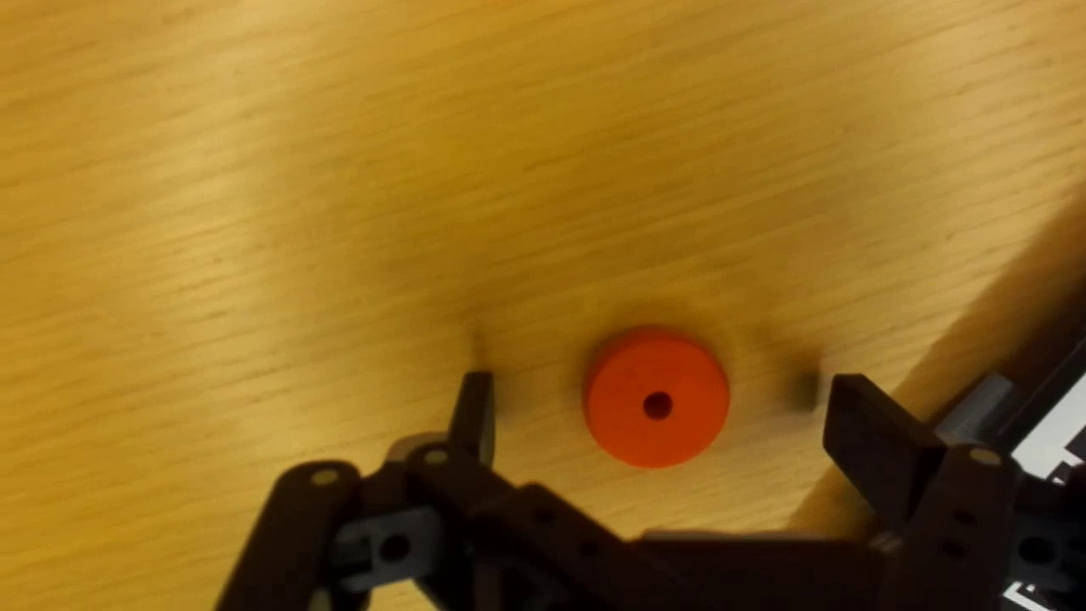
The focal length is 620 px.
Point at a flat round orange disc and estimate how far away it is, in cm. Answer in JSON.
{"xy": [679, 437], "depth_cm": 15.7}
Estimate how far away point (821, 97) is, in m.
0.144
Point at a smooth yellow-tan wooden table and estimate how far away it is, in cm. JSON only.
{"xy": [339, 127], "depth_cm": 14.3}
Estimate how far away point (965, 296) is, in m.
0.159
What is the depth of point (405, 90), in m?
0.141
